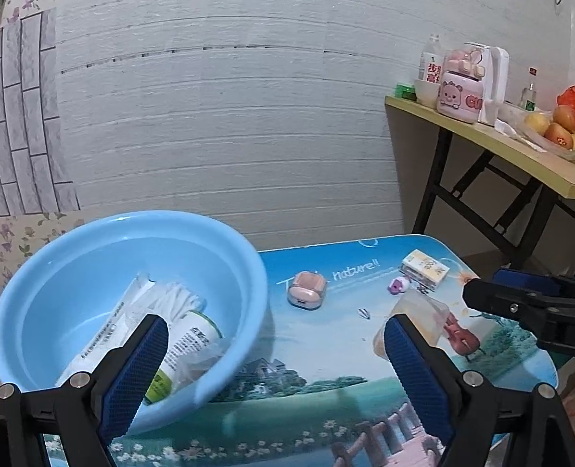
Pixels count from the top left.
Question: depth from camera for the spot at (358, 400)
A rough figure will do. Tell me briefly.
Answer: Roughly 235 mm.

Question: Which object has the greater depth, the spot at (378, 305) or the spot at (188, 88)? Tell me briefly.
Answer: Looks like the spot at (188, 88).

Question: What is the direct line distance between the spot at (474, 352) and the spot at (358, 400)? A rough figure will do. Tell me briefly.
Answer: They're about 162 mm apart.

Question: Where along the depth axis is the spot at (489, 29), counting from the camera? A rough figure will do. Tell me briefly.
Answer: Close to 668 mm.

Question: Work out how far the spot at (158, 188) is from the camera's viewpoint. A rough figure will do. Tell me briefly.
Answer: 755 mm from the camera.

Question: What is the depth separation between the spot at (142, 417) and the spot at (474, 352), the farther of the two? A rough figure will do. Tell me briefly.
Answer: About 154 mm.

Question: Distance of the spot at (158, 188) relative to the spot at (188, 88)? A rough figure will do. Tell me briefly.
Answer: Approximately 286 mm.

